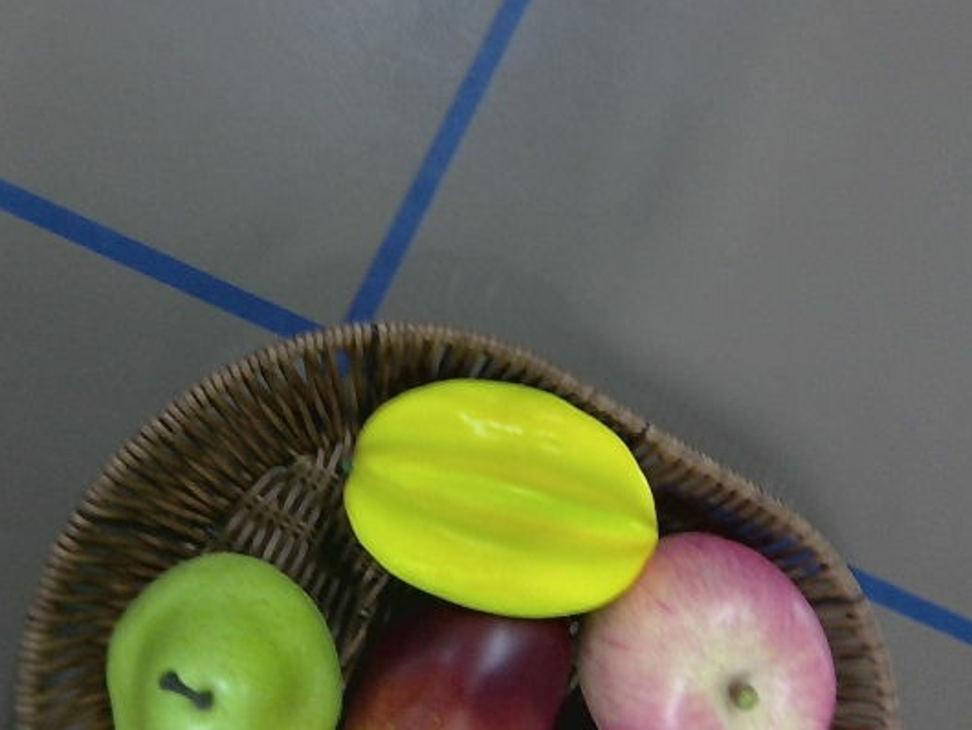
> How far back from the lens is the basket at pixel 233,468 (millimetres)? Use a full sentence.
Along the camera's viewing axis, the basket at pixel 233,468 is 279 millimetres out.
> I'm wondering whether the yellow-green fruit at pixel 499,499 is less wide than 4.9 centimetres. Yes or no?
no
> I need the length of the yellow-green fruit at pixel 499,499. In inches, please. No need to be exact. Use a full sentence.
Lengthwise, the yellow-green fruit at pixel 499,499 comes in at around 4 inches.
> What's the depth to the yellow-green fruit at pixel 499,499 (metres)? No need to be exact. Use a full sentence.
The z-distance from the camera to the yellow-green fruit at pixel 499,499 is 0.24 metres.
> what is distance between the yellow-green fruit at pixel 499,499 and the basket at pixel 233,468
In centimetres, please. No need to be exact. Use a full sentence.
As the crow flies, the yellow-green fruit at pixel 499,499 to the basket at pixel 233,468 is 9 centimetres.
